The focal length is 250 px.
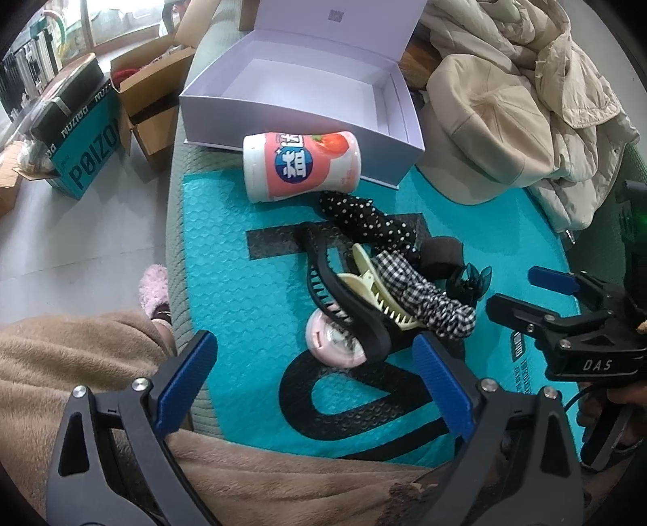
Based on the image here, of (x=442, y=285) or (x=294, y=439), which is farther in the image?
(x=442, y=285)

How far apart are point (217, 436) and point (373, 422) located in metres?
0.112

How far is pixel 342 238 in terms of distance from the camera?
193 mm

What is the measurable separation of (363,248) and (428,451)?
185mm

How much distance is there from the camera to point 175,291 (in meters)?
0.161

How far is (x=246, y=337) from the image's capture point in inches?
6.13

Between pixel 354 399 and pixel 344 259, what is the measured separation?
0.104 m

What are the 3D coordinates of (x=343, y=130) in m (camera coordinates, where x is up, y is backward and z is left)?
(0.101, -0.169, -0.018)

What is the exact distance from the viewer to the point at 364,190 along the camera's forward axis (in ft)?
0.704

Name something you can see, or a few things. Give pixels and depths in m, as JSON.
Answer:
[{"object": "hair accessories", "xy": [388, 279], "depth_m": 0.172}]

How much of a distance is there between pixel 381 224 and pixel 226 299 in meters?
0.125

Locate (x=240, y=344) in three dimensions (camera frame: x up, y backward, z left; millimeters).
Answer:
(-54, -153, 52)

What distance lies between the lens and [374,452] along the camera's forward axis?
0.144 m

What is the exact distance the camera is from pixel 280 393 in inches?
5.83

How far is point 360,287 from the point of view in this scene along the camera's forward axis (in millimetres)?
169

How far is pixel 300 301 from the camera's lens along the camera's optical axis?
17.1 centimetres
